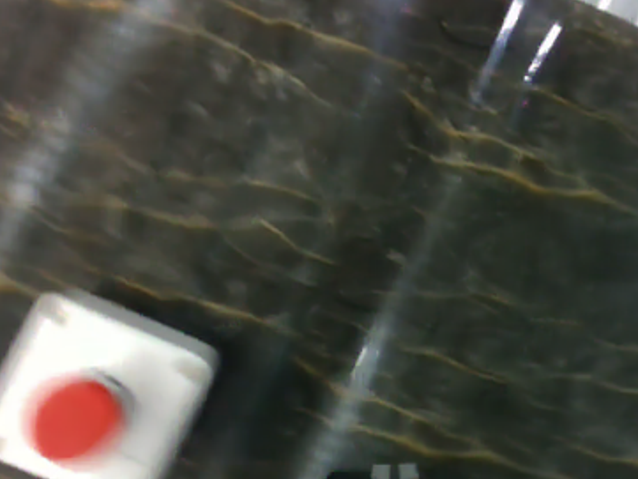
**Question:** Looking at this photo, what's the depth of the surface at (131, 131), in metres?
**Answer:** 0.406 metres

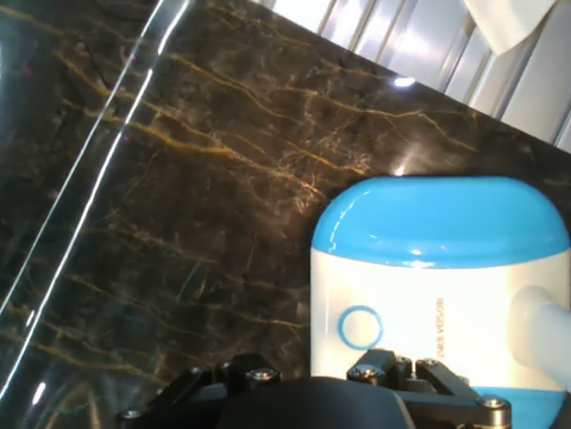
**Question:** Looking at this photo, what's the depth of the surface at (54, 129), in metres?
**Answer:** 0.338 metres

